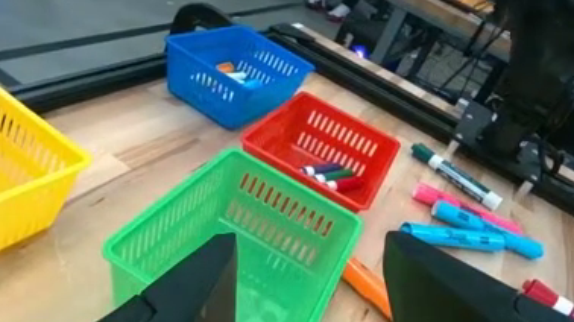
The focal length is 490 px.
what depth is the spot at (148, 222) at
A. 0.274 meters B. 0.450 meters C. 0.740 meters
A

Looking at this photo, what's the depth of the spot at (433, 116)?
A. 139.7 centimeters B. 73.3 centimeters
B

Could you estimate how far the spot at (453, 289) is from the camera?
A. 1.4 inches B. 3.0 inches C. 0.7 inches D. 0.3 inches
B

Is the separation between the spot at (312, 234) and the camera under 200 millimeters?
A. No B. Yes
A

